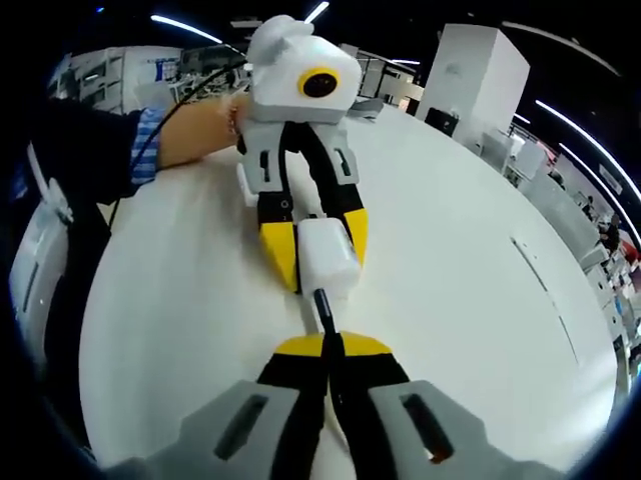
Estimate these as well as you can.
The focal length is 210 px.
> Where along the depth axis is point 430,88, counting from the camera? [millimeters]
2382 millimeters
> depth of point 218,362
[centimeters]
9.5 centimeters
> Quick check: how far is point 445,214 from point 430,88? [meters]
3.444 meters
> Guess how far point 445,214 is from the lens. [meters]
0.269 meters
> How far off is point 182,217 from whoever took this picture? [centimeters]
16.4 centimeters
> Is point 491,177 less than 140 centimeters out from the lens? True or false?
true
